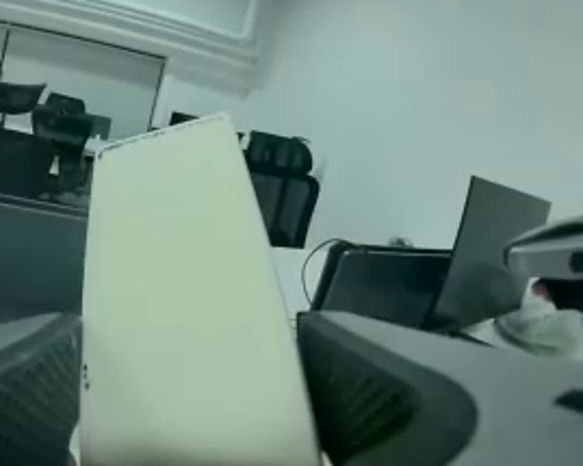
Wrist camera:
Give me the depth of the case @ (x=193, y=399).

87 mm

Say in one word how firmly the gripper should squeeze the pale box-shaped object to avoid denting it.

Gently

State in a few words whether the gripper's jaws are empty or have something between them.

Something between them

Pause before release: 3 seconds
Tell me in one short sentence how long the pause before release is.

The pause before release is 3 seconds.

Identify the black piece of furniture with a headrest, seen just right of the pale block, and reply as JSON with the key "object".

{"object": "office chair"}

